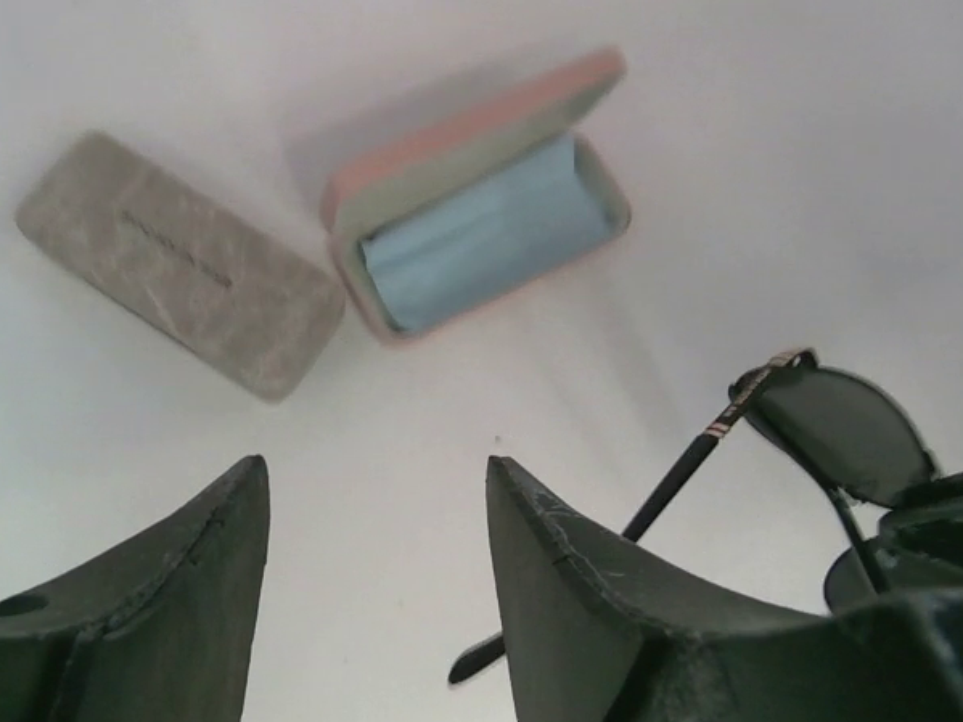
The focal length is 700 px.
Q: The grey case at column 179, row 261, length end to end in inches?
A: 6.4
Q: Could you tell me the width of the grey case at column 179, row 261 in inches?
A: 2.7
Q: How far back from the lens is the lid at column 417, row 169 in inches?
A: 12.4
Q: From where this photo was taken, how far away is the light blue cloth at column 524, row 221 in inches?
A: 15.5
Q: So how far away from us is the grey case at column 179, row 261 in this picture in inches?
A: 13.3
